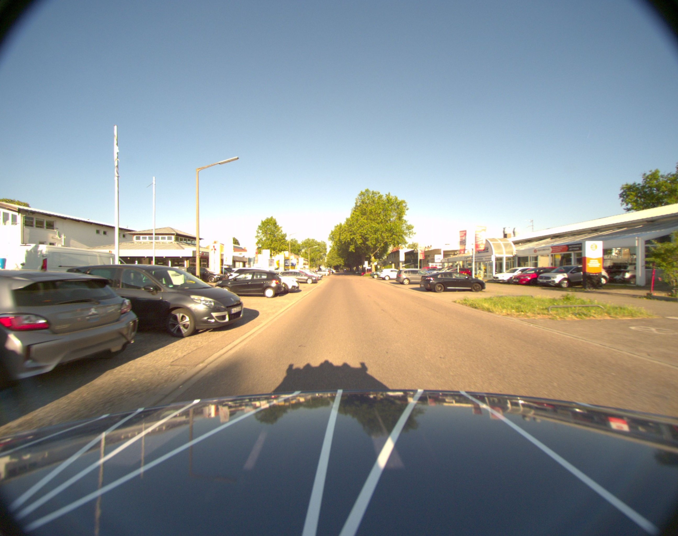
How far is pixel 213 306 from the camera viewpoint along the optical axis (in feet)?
18.5

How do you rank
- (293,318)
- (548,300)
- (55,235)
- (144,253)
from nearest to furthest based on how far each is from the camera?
1. (293,318)
2. (548,300)
3. (144,253)
4. (55,235)

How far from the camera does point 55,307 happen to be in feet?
10.5

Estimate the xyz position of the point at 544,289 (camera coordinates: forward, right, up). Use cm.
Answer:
(1562, 1343, -120)

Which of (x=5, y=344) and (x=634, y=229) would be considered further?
(x=634, y=229)

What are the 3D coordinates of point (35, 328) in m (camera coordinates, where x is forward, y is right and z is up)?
(2.81, -3.60, -0.68)

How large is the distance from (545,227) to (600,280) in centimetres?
2555

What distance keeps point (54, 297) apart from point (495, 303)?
40.2 feet

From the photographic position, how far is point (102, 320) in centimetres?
354

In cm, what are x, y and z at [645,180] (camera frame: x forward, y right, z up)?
(4488, 5750, 1702)

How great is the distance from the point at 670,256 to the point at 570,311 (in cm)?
842

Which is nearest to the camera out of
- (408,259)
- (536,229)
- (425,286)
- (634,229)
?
(425,286)

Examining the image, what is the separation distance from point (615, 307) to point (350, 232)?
148ft

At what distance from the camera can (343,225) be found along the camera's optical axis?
49488mm

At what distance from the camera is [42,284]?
322 cm

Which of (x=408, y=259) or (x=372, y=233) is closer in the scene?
(x=372, y=233)

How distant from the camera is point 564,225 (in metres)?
31.2

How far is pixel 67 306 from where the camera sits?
335 centimetres

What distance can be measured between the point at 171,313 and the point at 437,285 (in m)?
15.1

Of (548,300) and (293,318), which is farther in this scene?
(548,300)

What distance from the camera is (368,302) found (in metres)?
10.7

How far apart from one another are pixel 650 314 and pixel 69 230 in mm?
50957

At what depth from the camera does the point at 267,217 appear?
198 ft
